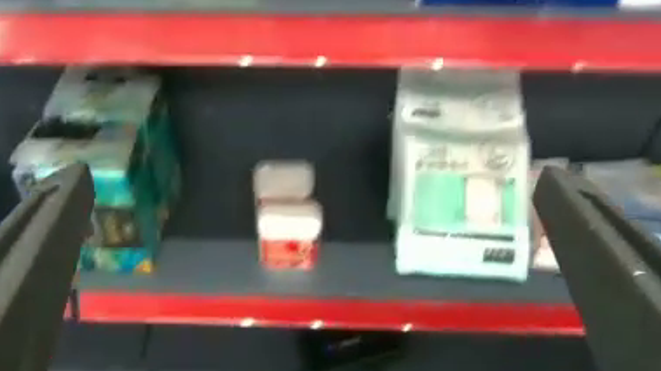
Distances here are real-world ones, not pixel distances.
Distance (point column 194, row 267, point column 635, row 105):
68.8 cm.
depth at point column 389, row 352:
104.8 cm.
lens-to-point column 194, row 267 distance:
74.4 cm.
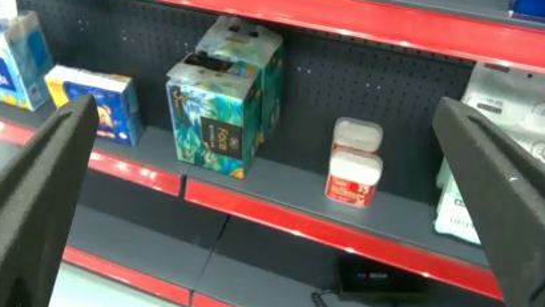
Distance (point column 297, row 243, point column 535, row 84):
60.3 cm.
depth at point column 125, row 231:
104.0 cm.
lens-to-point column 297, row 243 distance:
108.4 cm.
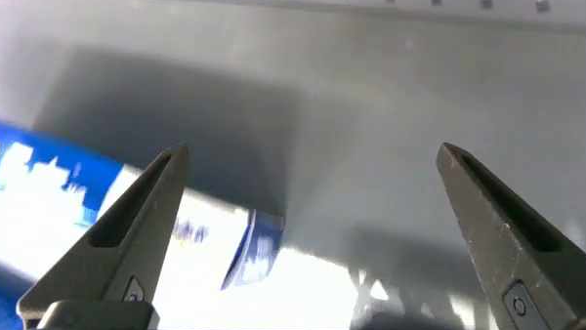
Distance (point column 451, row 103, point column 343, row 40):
7.7 cm.
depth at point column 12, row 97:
29.2 cm.
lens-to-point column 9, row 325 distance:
21.4 cm.
